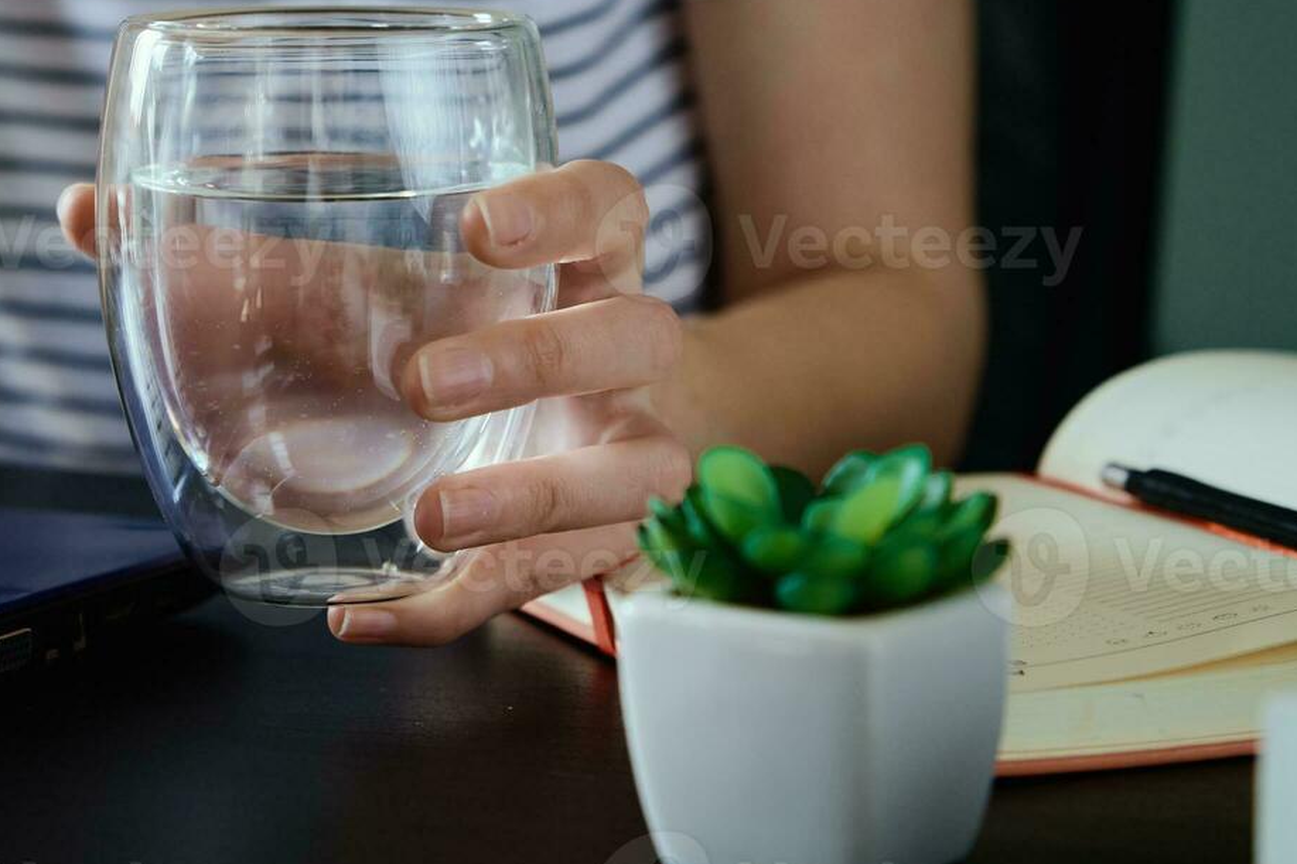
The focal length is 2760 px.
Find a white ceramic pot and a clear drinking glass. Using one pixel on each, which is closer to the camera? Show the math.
White ceramic pot: pixel (809, 737), depth ≈ 45.7 cm
Clear drinking glass: pixel (307, 275), depth ≈ 52.2 cm
Depths: 45.7 < 52.2
Closer: white ceramic pot
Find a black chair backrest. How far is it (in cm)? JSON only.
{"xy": [1065, 51], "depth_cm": 102.1}
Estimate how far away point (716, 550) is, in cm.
46.7
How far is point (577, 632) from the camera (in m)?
0.594
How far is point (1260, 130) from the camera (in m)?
1.322
